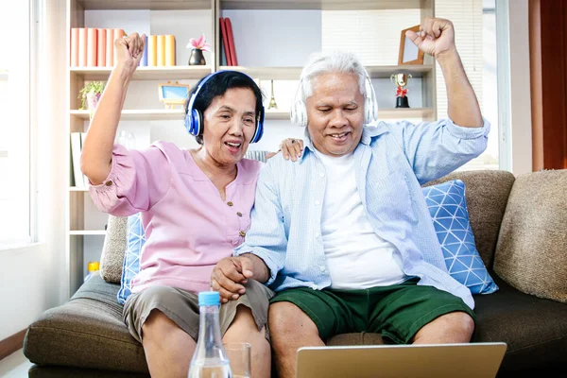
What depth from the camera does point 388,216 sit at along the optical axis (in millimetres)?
1707

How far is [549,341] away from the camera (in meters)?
1.62

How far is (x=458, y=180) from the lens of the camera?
2.20 meters

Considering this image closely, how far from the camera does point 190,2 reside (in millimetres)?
4254

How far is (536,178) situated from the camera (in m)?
2.09

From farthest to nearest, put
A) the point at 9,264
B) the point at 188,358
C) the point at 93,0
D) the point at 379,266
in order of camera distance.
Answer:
the point at 93,0
the point at 9,264
the point at 379,266
the point at 188,358

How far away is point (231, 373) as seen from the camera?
0.91 m

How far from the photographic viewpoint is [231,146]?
176cm

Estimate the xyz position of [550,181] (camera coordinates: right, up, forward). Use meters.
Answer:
(0.95, 0.03, 1.98)

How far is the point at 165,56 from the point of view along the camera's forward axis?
13.6ft

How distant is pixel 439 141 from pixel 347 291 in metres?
0.54

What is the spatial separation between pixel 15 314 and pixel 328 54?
2.26 metres

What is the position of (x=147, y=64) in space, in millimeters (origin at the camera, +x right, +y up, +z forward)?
(-1018, 933, 4180)

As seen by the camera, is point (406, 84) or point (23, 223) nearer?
point (23, 223)

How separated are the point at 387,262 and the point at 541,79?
3.22 metres

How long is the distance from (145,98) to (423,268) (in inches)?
128

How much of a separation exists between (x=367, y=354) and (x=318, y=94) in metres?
0.99

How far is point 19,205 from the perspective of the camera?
11.2ft

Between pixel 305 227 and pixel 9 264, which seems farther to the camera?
pixel 9 264

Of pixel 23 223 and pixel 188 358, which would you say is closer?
pixel 188 358

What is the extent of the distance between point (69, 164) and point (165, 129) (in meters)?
0.80

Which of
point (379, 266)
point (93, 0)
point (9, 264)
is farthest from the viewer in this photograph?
point (93, 0)

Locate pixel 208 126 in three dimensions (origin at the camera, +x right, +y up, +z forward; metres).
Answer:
(-0.24, 0.20, 1.79)
